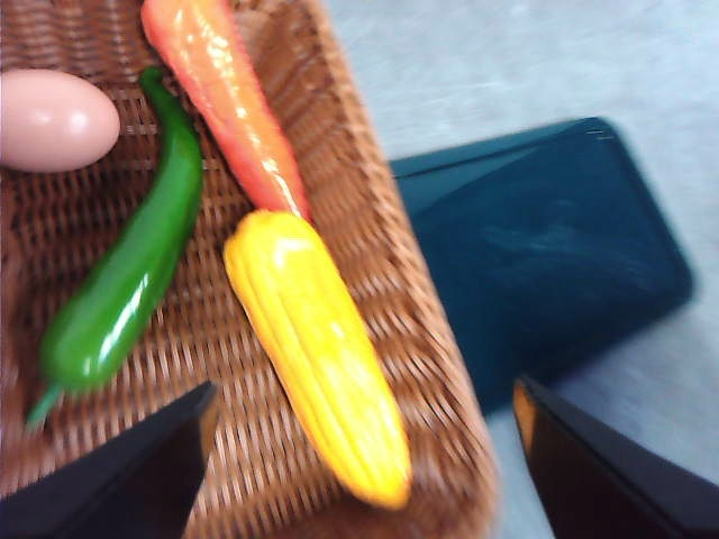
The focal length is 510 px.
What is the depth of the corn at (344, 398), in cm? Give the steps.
Real size ≈ 14.5 cm
Edges: (253, 214), (398, 507)
Apparent size = √((398 − 253)² + (507 − 214)²) = 327 px
Depth = focal length × real size / apparent size = 510 × 14.5 / 327 = 22.6 cm
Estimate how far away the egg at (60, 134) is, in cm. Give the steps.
Real size ≈ 4.2 cm
Edges: (60, 72), (60, 171)
Apparent size = 171 − 72 = 99 px
Depth = focal length × real size / apparent size = 510 × 4.2 / 99 = 21.6 cm
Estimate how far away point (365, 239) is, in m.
0.252
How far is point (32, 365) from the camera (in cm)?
21.0
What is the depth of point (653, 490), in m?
0.074
